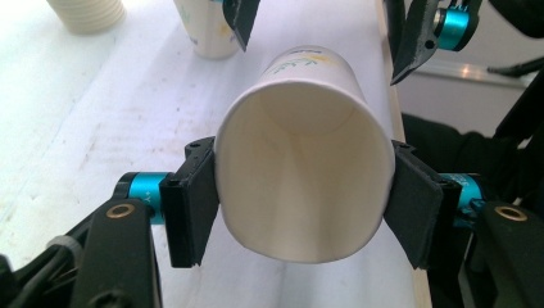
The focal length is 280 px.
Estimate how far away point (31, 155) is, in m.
0.238
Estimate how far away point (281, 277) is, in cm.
18.4
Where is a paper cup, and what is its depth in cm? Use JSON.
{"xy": [304, 158], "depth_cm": 14.3}
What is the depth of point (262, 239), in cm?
10.1
